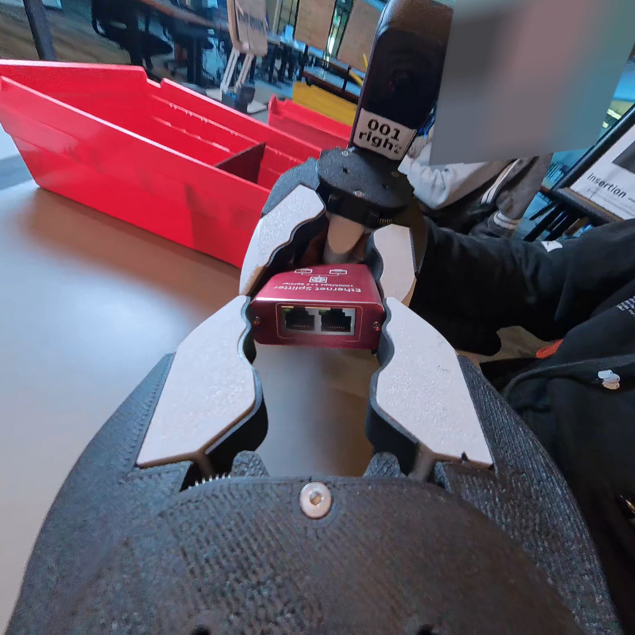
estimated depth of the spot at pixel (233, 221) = 263 millimetres
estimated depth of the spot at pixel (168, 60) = 3719 millimetres
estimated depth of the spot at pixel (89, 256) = 252 millimetres
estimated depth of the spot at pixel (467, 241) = 328 millimetres
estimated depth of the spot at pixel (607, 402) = 227 millimetres
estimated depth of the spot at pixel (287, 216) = 166 millimetres
